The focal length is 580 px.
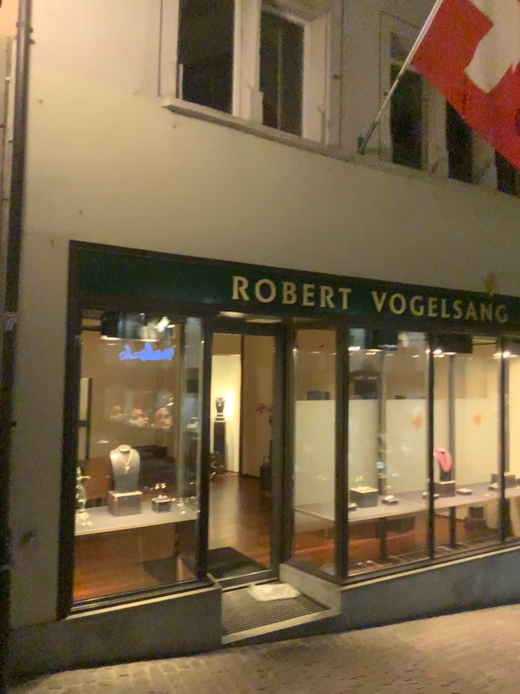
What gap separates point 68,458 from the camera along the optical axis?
3768 mm

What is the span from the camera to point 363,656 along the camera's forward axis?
14.4ft

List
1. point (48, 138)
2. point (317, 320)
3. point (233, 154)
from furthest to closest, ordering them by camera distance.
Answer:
point (317, 320) → point (233, 154) → point (48, 138)

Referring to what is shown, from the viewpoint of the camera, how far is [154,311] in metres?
4.24

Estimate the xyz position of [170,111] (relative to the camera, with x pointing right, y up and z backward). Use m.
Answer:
(-0.65, 1.68, -4.25)

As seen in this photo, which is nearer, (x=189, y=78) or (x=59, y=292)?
(x=59, y=292)

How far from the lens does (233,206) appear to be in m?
4.51

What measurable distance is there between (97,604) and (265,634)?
141 centimetres

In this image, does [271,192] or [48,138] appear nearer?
[48,138]

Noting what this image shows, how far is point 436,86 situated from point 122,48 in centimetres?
237

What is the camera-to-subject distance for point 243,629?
14.8 ft

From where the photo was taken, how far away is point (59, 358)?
3.77m

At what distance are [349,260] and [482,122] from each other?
1474 millimetres

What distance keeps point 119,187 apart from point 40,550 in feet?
8.11

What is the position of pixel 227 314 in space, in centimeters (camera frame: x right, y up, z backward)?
(-25, 20, -452)

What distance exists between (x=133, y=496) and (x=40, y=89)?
3003 mm

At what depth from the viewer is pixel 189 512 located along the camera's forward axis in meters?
4.47

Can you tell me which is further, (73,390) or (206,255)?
(206,255)

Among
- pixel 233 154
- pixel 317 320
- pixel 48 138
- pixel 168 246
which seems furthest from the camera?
pixel 317 320

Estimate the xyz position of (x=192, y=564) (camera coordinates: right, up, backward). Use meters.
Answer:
(-0.52, -1.74, -4.46)

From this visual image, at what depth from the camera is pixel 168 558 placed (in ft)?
14.1

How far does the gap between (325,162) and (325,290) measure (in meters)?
1.11

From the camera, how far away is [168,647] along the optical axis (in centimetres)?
405
